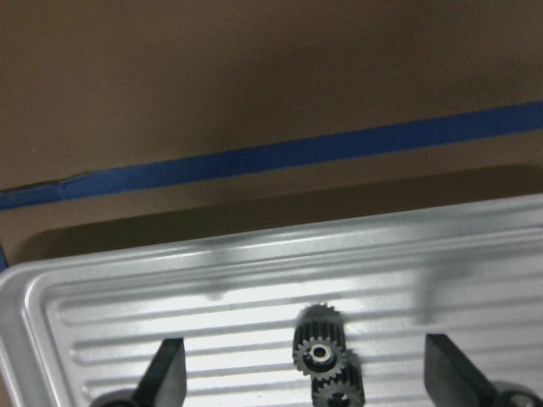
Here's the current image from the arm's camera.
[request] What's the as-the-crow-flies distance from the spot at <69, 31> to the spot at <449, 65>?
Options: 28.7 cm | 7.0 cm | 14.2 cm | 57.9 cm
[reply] 14.2 cm
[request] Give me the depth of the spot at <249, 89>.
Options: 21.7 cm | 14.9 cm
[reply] 14.9 cm
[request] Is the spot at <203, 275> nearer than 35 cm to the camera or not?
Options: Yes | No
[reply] Yes
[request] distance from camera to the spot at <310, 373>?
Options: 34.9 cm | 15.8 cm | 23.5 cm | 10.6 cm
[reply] 15.8 cm
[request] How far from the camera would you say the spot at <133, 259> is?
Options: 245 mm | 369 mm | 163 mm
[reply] 163 mm
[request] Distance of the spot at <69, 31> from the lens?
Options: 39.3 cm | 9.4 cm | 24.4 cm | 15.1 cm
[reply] 15.1 cm
